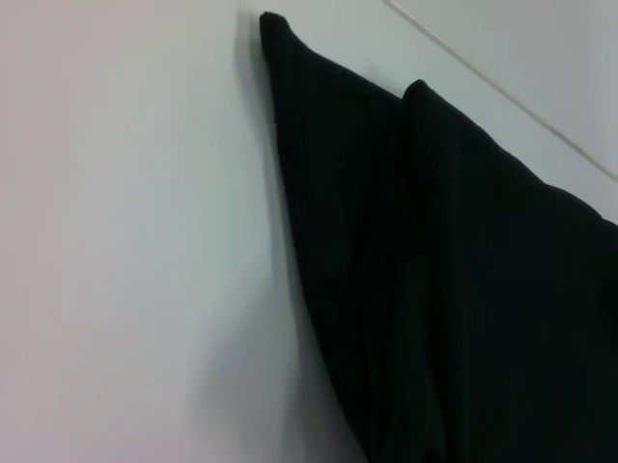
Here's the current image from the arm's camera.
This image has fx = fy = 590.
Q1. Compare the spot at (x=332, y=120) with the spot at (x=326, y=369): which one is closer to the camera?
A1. The spot at (x=326, y=369).

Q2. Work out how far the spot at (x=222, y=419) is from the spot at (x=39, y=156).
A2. Around 9.4 cm.

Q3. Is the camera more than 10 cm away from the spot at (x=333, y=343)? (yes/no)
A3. Yes.

